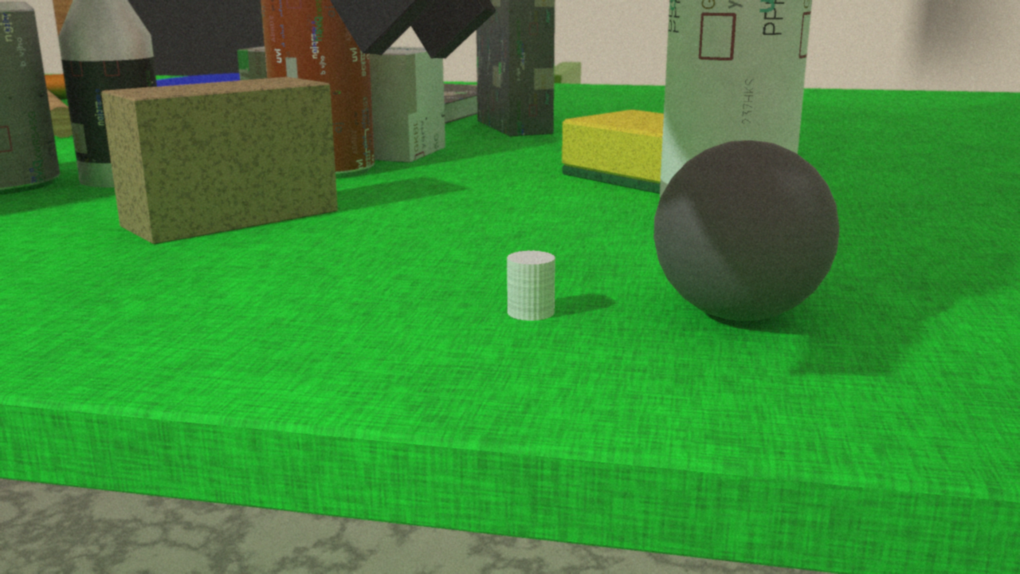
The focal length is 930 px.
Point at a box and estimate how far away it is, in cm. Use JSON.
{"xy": [220, 155], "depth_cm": 46.4}
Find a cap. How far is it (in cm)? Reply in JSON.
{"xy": [531, 285], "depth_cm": 34.7}
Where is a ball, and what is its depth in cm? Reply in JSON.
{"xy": [746, 230], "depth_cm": 31.3}
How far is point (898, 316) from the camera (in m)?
0.35
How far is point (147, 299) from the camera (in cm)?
37.5
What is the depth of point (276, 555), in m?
1.61
